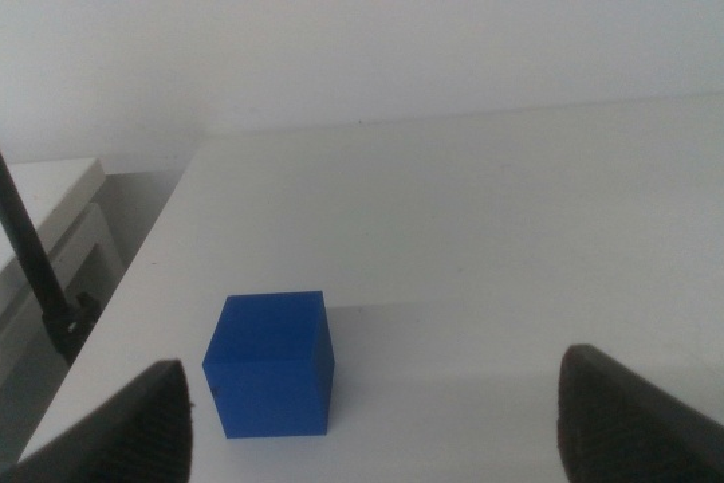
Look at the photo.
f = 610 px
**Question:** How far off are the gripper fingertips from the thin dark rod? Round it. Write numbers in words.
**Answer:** thirty-seven centimetres

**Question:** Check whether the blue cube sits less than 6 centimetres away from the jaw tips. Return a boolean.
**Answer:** false

